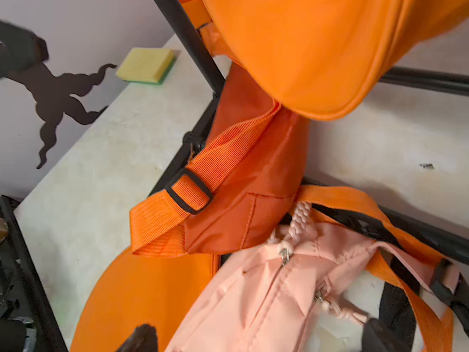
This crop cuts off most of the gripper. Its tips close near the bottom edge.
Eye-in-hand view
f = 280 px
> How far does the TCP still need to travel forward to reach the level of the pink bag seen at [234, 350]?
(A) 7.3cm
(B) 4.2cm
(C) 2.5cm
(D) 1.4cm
A
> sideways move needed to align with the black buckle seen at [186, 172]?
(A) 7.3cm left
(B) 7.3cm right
A
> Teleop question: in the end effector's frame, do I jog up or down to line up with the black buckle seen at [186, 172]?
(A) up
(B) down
B
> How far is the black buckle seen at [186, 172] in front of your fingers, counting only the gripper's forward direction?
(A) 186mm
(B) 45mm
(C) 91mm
A
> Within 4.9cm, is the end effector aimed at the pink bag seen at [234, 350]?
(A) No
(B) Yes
A
